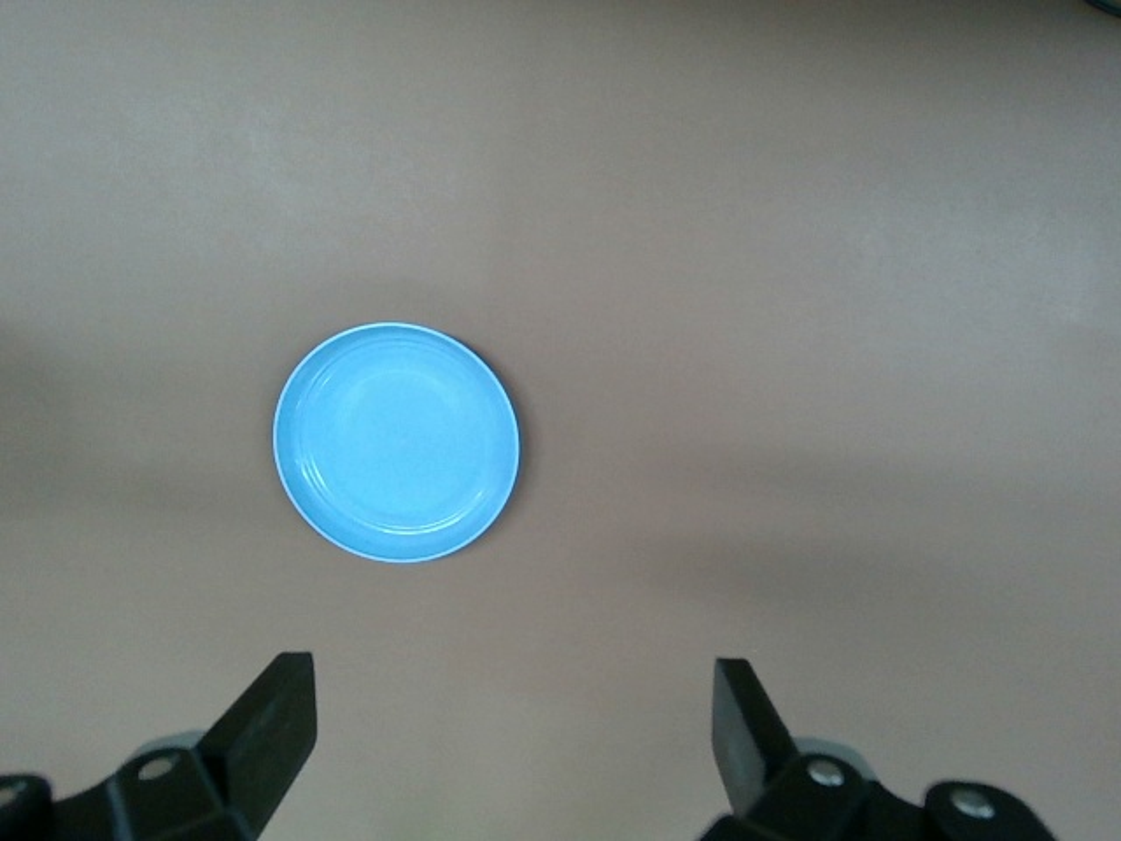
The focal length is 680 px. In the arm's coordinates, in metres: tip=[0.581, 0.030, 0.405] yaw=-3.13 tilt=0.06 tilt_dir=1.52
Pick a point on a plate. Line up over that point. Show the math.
Plate: at (394, 430)
Where the gripper would land: (548, 412)
Offset right in the picture ~ -0.126 m
Offset up in the picture ~ -0.012 m
Picture right, in the arm's axes = (cos(yaw), sin(yaw)) = (cos(-3.13), sin(-3.13)) = (-1.000, -0.012)
Picture up, in the arm's axes = (-sin(yaw), cos(yaw)) = (0.012, -1.000)
Move = offset right * picture right + offset up * picture up = -0.126 * (-1.000, -0.012) + (-0.012) * (0.012, -1.000) = (0.126, 0.014) m
Target = tip + move = (0.581, 0.030) + (0.126, 0.014) = (0.707, 0.044) m
Distance to move = sqrt(0.126**2 + 0.014**2) = 0.127 m
Lined up before moving (within 0.02 m)? 0.127 >= 0.02, so no
